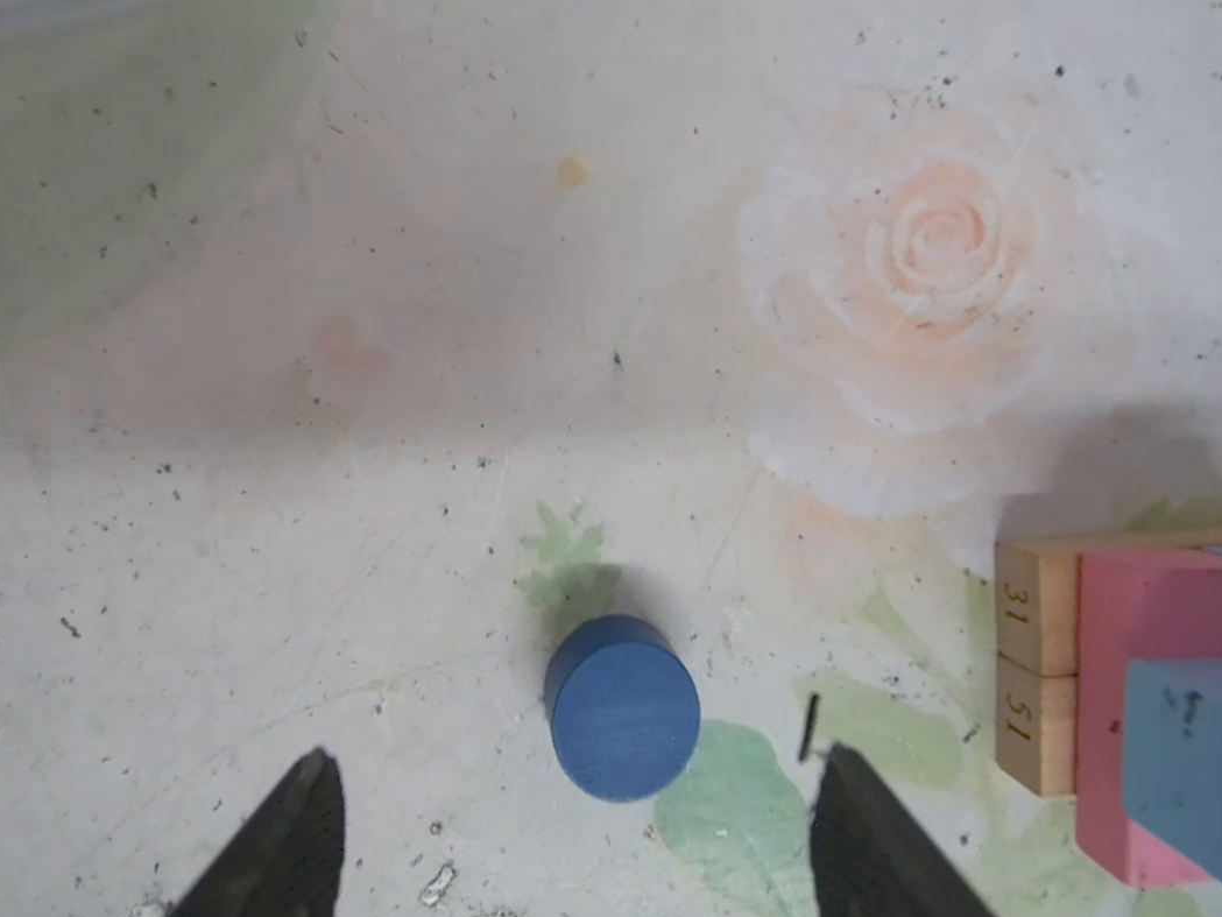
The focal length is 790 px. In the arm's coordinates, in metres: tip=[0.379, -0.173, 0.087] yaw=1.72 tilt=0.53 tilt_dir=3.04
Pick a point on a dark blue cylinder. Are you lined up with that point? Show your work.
Dark blue cylinder: pixel (622, 705)
Where the gripper would land: (523, 627)
Offset right in the picture ≈ 0.019 m
Offset up in the picture ≈ -0.011 m
Picture right, in the arm's axes = (cos(yaw), sin(yaw)) = (cos(1.72), sin(1.72)) = (-0.149, 0.989)
Picture up, in the arm's axes = (-sin(yaw), cos(yaw)) = (-0.989, -0.149)
Move = offset right * picture right + offset up * picture up = 0.019 * (-0.149, 0.989) + (-0.011) * (-0.989, -0.149) = (0.008, 0.020) m
Goal = tip + move = (0.379, -0.173) + (0.008, 0.020) = (0.387, -0.153) m
Distance to move = sqrt(0.008^2 + 0.020^2) = 0.022 m
Lined up (within 0.02 m)? 0.022 >= 0.02, so no
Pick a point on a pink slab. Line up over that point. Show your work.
Pink slab: pixel (1159, 649)
Where the gripper would land: (523, 627)
Offset right in the picture ≈ 0.125 m
Offset up in the picture ≈ -0.002 m
Picture right, in the arm's axes = (cos(yaw), sin(yaw)) = (cos(1.72), sin(1.72)) = (-0.149, 0.989)
Picture up, in the arm's axes = (-sin(yaw), cos(yaw)) = (-0.989, -0.149)
Move = offset right * picture right + offset up * picture up = 0.125 * (-0.149, 0.989) + (-0.002) * (-0.989, -0.149) = (-0.017, 0.124) m
Goal = tip + move = (0.379, -0.173) + (-0.017, 0.124) = (0.362, -0.049) m
Distance to move = sqrt((-0.017)^2 + 0.124^2) = 0.125 m
Lined up already (within 0.02 m)? 0.125 >= 0.02, so no
